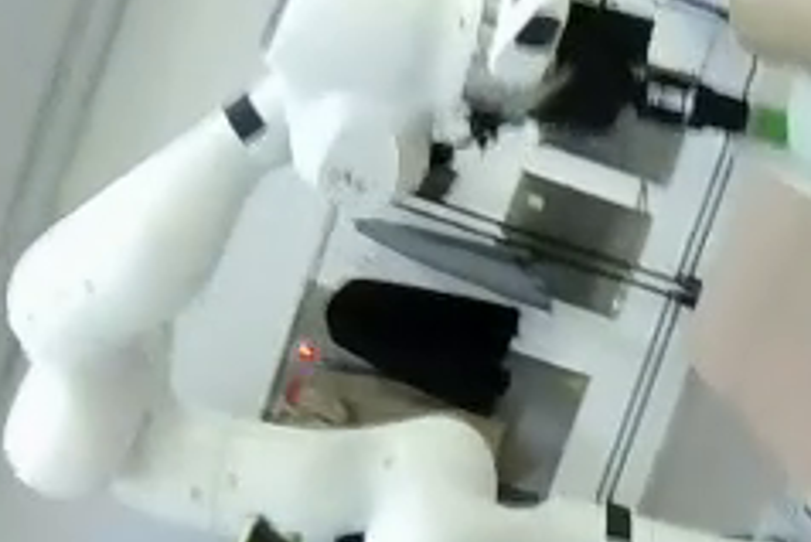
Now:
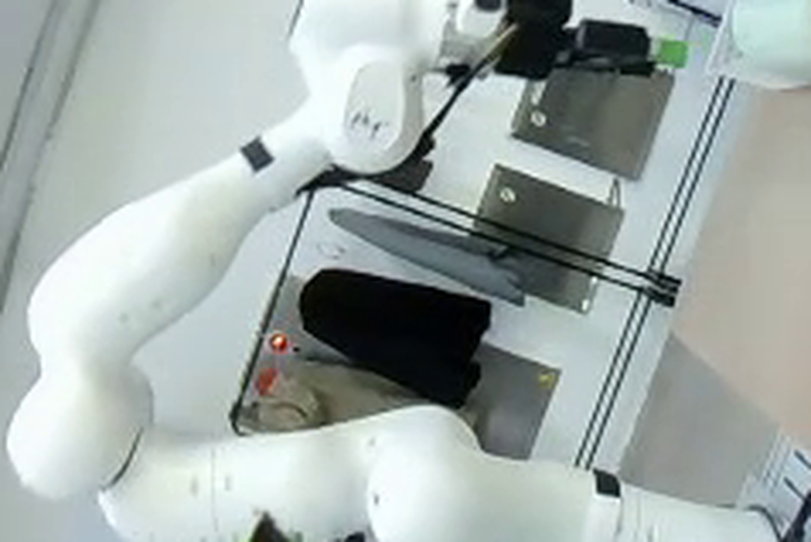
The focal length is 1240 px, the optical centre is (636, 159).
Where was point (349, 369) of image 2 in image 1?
[376, 378]
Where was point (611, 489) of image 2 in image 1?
[622, 528]
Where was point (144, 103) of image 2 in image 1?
[167, 115]
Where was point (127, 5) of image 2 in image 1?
[149, 16]
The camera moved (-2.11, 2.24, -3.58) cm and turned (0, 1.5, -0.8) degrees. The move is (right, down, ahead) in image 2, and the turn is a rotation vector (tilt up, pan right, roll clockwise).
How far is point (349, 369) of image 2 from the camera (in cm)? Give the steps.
Same point in image 1: (376, 378)
Lens distortion: too large to triangulate
Depth by eye ≈ 415.2 cm
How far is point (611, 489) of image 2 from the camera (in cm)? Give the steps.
Same point in image 1: (622, 528)
Lens distortion: too large to triangulate
Depth by eye ≈ 110.3 cm
